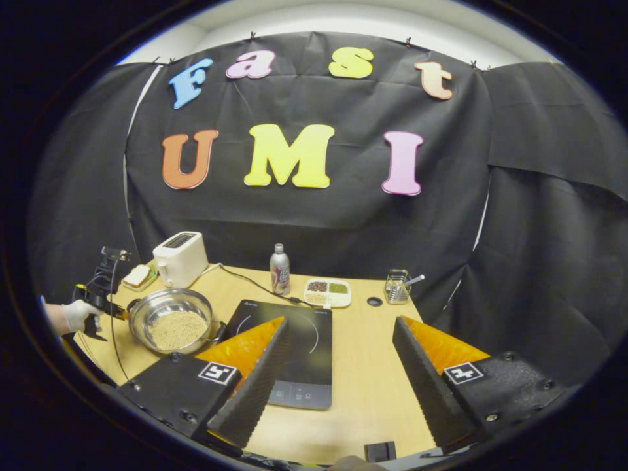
does the sectioned dish at pixel (328, 292) exceed 2000mm in distance from the camera
Answer: Nope
Estimate depth: the cooktop at pixel (298, 350). Reply in plain English.
Answer: 402mm or so.
I want to know how far the pot at pixel (174, 320) is from the camera. Reply in plain English.
Answer: That's 453mm.
